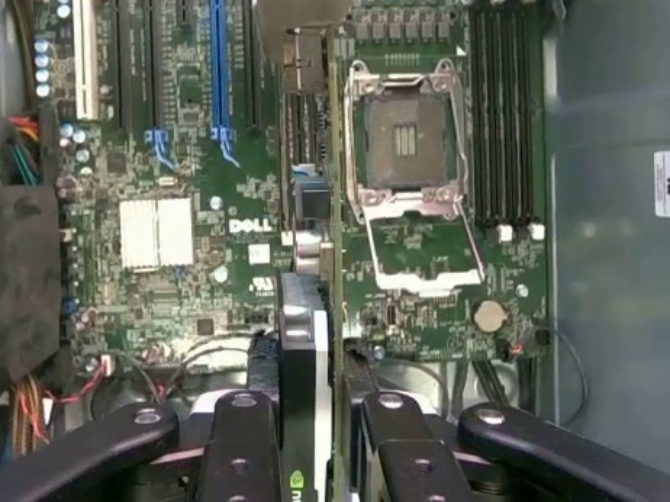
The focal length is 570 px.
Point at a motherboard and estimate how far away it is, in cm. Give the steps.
Pixel: (189, 154)
Edge pixels: (60, 132), (540, 112)
Size in the image = √((540 - 60)² + (132 - 112)²) = 480 px
Real size ≈ 30.2 cm
Depth = focal length × real size / size in the image = 570 × 30.2 / 480 = 35.9 cm
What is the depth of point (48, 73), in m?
0.351
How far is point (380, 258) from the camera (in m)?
0.364
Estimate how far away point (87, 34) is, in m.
0.345
